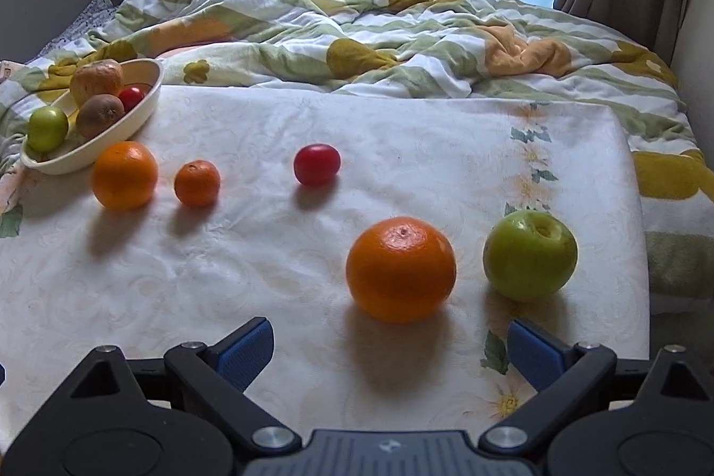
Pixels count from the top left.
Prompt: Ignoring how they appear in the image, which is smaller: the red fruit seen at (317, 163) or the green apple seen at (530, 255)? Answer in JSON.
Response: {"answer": "red fruit"}

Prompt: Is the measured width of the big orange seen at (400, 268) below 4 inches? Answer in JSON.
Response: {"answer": true}

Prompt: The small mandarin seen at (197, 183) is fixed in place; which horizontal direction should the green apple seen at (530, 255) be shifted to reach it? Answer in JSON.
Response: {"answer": "left"}

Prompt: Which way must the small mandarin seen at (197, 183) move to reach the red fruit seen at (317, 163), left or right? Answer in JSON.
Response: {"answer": "right"}

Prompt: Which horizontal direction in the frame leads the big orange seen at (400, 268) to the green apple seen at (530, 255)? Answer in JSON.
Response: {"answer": "right"}

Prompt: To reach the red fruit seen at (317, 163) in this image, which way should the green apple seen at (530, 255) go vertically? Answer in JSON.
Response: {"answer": "up"}

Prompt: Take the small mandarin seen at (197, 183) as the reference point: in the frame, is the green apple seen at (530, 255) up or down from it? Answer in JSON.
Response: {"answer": "down"}

